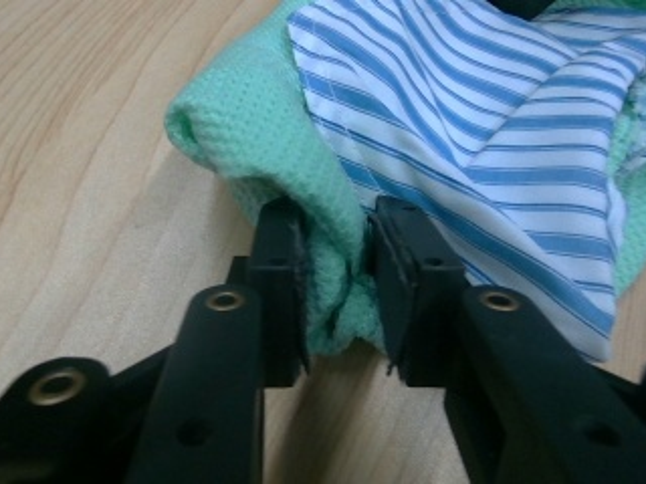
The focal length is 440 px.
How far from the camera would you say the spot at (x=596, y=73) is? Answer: roughly 4.7 inches
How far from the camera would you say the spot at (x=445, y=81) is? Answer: roughly 5.0 inches
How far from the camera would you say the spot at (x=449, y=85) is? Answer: roughly 5.0 inches
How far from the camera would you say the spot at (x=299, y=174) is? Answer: roughly 3.5 inches
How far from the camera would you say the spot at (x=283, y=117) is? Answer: roughly 3.7 inches
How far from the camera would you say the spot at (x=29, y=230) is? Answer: roughly 4.3 inches
